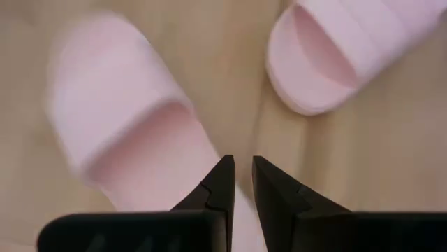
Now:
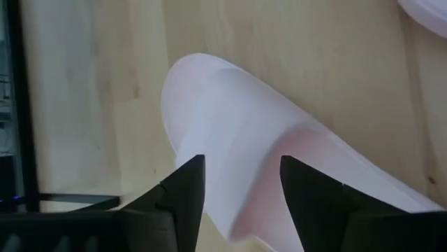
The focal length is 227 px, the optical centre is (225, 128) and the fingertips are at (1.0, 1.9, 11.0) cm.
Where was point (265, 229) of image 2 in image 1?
[116, 189]
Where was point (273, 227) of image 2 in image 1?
[125, 190]
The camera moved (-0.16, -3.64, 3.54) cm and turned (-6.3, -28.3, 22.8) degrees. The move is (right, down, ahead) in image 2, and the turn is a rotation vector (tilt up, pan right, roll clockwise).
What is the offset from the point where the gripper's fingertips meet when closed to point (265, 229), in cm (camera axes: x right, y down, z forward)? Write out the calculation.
In image 1: (116, 189)
Lens distortion: small
Without the rotation = (116, 189) rotated by (6.3, 28.3, -22.8) degrees = (258, 172)
Shift in y = 172 - 229 = -57 px
Pixels from centre = 172 - 128 = 44 px
Depth = (focal length * move down - pixels from centre * move ahead) / shift = (227 * (-3.64) - 44 * 3.54) / (-57) = (-826.28 - 155.76) / (-57) = -982.04 / (-57) = 17.2 cm
Right of the camera ~ 3.1 cm
Down from the camera ~ 7.8 cm
From the fingertips = (right, down, depth) - fingertips = (3.1, 7.8, 17.2) - (1.0, 1.9, 11.0) = (2.1, 5.9, 6.2) cm
Between the fingers? no
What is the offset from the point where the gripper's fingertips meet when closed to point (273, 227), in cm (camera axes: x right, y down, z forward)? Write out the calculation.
In image 1: (125, 190)
Lens distortion: small
Without the rotation = (125, 190) rotated by (6.3, 28.3, -22.8) degrees = (265, 171)
Shift in y = 171 - 227 = -56 px
Pixels from centre = 171 - 128 = 43 px
Depth = (focal length * move down - pixels from centre * move ahead) / shift = (227 * (-3.64) - 43 * 3.54) / (-56) = (-826.28 - 152.22) / (-56) = -978.5 / (-56) = 17.5 cm
Right of the camera = (x - centre x) * depth / focal length = (273 - 225) * 17.5 / 227 = 3.7 cm
Down from the camera = (y - centre y) * depth / focal length = (227 - 128) * 17.5 / 227 = 7.6 cm
From the fingertips = (right, down, depth) - fingertips = (3.7, 7.6, 17.5) - (1.0, 1.9, 11.0) = (2.7, 5.7, 6.5) cm
Between the fingers? no
